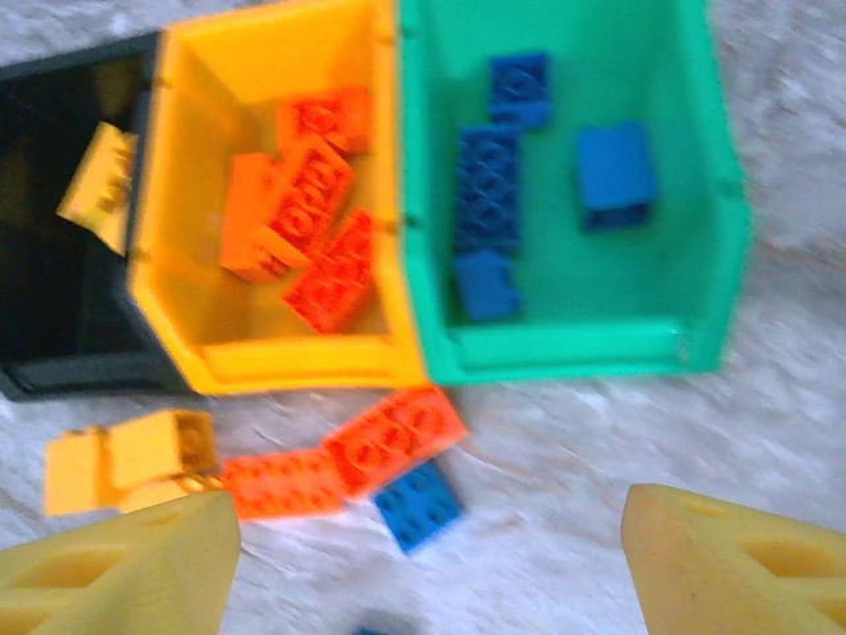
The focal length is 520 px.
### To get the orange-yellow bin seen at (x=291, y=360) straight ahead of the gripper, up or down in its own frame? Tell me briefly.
You'd move down.

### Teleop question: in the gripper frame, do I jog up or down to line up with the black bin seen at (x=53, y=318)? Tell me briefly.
Shift down.

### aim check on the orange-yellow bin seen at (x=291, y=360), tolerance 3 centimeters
No.

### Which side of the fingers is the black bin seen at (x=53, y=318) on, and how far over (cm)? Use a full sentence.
Measured left/right from the fingertips, the black bin seen at (x=53, y=318) sits 22.3 centimeters to the left.

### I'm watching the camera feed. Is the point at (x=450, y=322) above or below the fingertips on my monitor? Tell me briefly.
In the camera image, the point at (x=450, y=322) is above the fingertips.

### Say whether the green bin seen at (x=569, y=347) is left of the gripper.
No.

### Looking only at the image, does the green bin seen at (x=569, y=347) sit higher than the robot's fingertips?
Yes.

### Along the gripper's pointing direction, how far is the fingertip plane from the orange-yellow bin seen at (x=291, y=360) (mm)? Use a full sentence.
In the pointing direction, the distance still to close between the jaws and the orange-yellow bin seen at (x=291, y=360) is 140 millimeters.

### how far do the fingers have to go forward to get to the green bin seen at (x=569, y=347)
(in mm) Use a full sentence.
The approach depth from the fingertips to the green bin seen at (x=569, y=347) is about 118 millimeters.

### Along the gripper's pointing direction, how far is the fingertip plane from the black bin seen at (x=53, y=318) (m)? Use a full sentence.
For the fingertips to be even with the black bin seen at (x=53, y=318), the arm must advance 0.208 meters.

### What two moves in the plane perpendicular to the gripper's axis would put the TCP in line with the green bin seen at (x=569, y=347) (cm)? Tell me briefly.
It's 5.9 centimeters to the right and 3.0 centimeters down.

